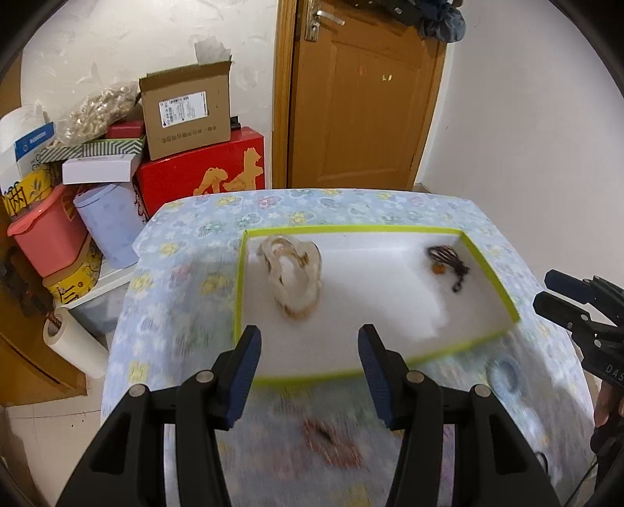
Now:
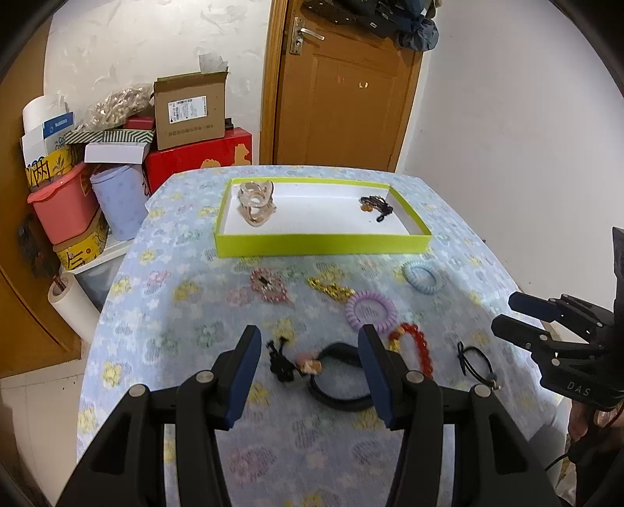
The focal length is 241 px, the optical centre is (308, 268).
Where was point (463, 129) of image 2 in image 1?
[492, 129]
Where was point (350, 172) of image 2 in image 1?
[400, 198]
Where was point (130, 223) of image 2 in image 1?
[124, 250]
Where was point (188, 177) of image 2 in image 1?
[184, 211]
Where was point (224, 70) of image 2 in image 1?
[227, 60]
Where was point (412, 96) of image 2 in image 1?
[436, 91]
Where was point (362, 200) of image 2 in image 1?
[429, 254]
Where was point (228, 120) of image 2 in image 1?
[234, 119]
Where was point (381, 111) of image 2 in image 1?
[405, 106]
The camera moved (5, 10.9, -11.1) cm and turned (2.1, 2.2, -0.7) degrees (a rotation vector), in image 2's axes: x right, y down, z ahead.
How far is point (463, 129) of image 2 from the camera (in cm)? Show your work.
Same point in image 1: (492, 129)
Lens distortion: too large to triangulate
Depth ≈ 94.8 cm
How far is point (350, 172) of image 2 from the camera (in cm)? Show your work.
Same point in image 1: (400, 198)
Lens distortion: too large to triangulate
Depth ≈ 49.8 cm
